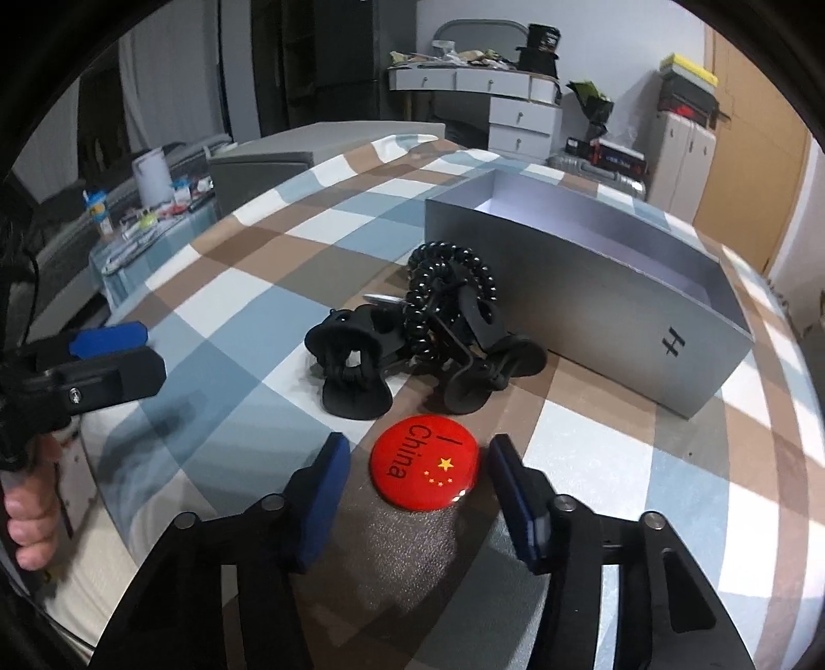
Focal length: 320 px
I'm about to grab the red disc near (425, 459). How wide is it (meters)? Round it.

about 0.04 meters

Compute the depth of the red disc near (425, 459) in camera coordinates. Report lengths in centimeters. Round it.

about 12 centimeters

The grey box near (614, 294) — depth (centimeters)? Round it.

about 12 centimeters

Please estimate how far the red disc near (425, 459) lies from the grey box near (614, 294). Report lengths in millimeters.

about 108 millimeters

